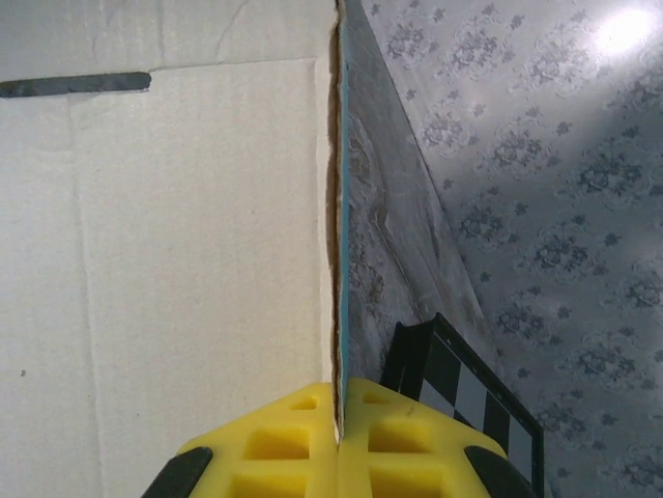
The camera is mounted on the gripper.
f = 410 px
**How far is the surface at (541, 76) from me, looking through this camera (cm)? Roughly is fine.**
about 39 cm

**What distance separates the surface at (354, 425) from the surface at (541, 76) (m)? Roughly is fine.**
about 0.43 m

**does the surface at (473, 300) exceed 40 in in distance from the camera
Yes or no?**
no

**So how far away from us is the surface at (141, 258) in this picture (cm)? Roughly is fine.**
about 10 cm

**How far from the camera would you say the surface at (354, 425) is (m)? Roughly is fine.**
about 0.07 m

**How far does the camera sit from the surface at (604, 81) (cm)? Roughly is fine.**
about 36 cm

